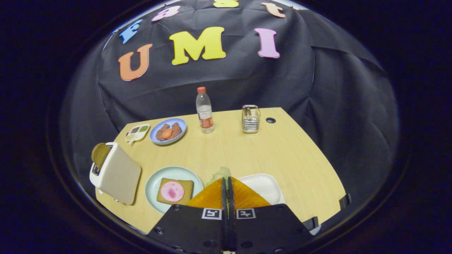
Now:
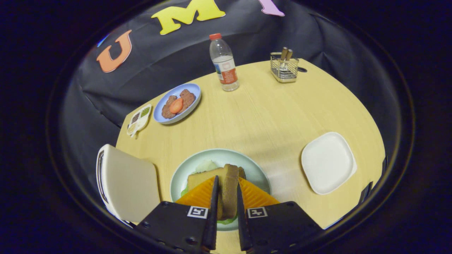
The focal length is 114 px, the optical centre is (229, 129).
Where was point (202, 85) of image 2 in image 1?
[189, 123]
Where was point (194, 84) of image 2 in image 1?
[183, 121]
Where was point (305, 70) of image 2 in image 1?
[274, 121]
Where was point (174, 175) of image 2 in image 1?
[152, 176]
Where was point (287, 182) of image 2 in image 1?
hidden
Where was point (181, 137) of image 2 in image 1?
[163, 156]
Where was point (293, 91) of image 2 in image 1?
[252, 139]
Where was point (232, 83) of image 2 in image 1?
[208, 128]
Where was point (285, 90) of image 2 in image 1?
[244, 138]
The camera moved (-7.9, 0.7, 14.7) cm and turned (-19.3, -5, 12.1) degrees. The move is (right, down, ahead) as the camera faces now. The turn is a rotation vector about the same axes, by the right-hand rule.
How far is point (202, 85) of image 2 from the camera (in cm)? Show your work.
In image 1: (189, 123)
Lens distortion: too large to triangulate
Depth by eye: about 44.1 cm
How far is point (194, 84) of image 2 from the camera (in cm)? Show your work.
In image 1: (183, 121)
Lens distortion: too large to triangulate
Depth by eye: about 39.5 cm
